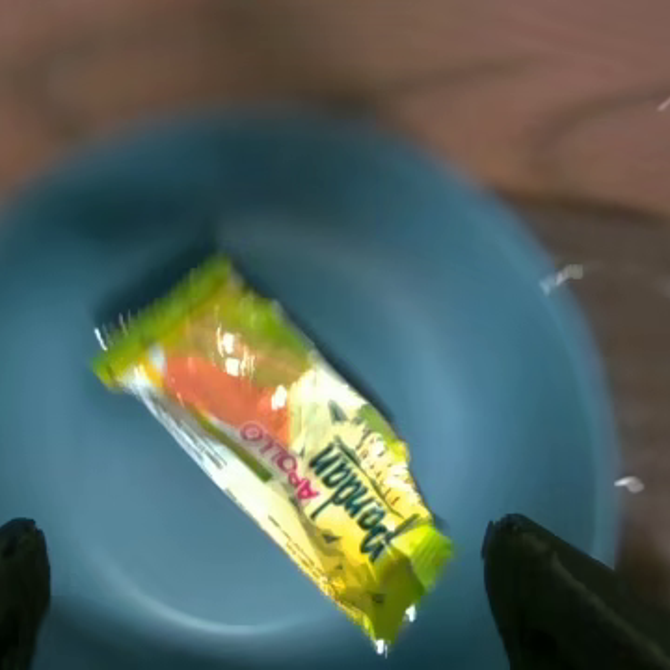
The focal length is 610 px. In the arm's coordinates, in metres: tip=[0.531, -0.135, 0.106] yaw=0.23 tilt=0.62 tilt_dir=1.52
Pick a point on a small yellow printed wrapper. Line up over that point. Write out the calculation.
Small yellow printed wrapper: at (300, 449)
Where the gripper would land: (194, 482)
Error right in the picture ≈ 0.031 m
Error up in the picture ≈ 0.011 m
Picture right, in the arm's axes = (cos(yaw), sin(yaw)) = (cos(0.23), sin(0.23)) = (0.974, 0.228)
Picture up, in the arm's axes = (-sin(yaw), cos(yaw)) = (-0.228, 0.974)
Move = error right × picture right + error up × picture up = 0.031 × (0.974, 0.228) + 0.011 × (-0.228, 0.974) = (0.028, 0.018) m
Target = tip + move = (0.531, -0.135) + (0.028, 0.018) = (0.559, -0.117) m
Distance to move = √(0.028² + 0.018²) = 0.033 m
Lined up before the move (within 0.02 m)? 0.033 ≥ 0.02, so no
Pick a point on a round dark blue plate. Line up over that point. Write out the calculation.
Round dark blue plate: at (399, 263)
Where the gripper would land: (194, 482)
Error right in the picture ≈ 0.064 m
Error up in the picture ≈ 0.072 m
Picture right, in the arm's axes = (cos(yaw), sin(yaw)) = (cos(0.23), sin(0.23)) = (0.974, 0.228)
Picture up, in the arm's axes = (-sin(yaw), cos(yaw)) = (-0.228, 0.974)
Move = error right × picture right + error up × picture up = 0.064 × (0.974, 0.228) + 0.072 × (-0.228, 0.974) = (0.046, 0.085) m
Target = tip + move = (0.531, -0.135) + (0.046, 0.085) = (0.577, -0.050) m
Distance to move = √(0.046² + 0.085²) = 0.097 m
Lined up before the move (within 0.02 m)? 0.097 ≥ 0.02, so no
